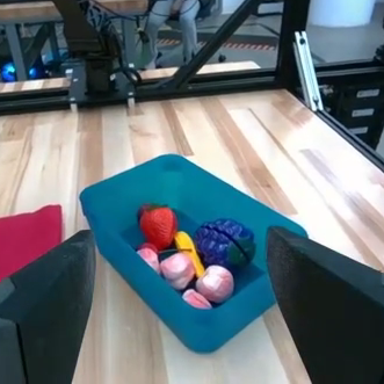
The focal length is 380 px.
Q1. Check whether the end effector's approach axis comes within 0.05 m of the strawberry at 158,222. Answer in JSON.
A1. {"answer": false}

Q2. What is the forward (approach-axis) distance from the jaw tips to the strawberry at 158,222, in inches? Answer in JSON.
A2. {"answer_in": 9.7}

